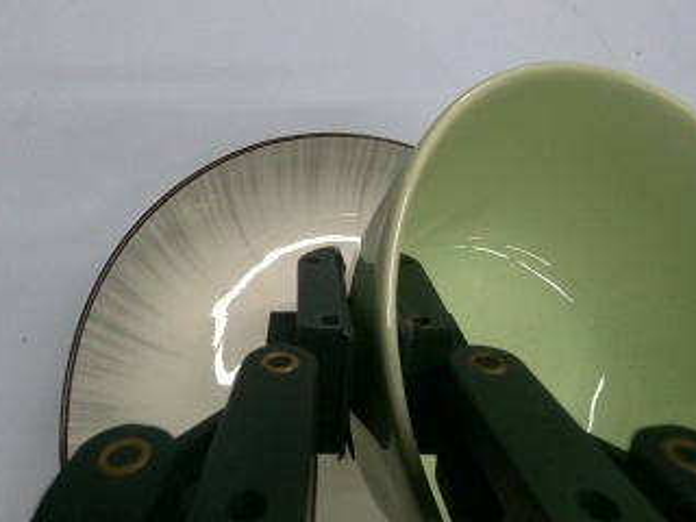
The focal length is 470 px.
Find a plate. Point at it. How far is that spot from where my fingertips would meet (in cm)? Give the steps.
Where the fingertips would meet: at (347, 292), depth: about 11.4 cm
Plate: at (199, 272), depth: about 15.4 cm
Forward = object depth - fingertip depth = 15.4 - 11.4 = 4.0 cm
Right of the fingertips: about -4.5 cm
Down from the fingertips: about -0.4 cm
Straight-line distance = sqrt(forward^2 + right^2 + down^2) = sqrt(4.0^2 + (-4.5)^2 + (-0.4)^2) = 6.0 cm
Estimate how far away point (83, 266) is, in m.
0.156
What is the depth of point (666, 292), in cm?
14.6
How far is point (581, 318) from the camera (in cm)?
16.4
